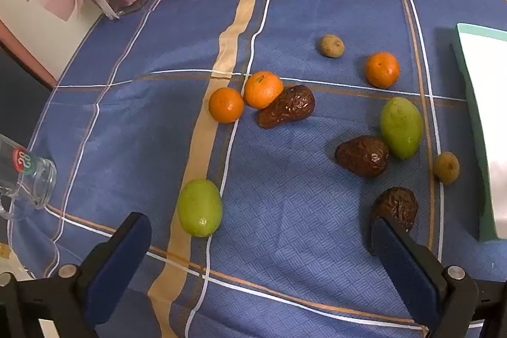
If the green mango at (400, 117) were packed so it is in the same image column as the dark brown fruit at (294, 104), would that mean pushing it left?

yes

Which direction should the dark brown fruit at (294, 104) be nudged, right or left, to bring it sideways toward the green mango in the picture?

right

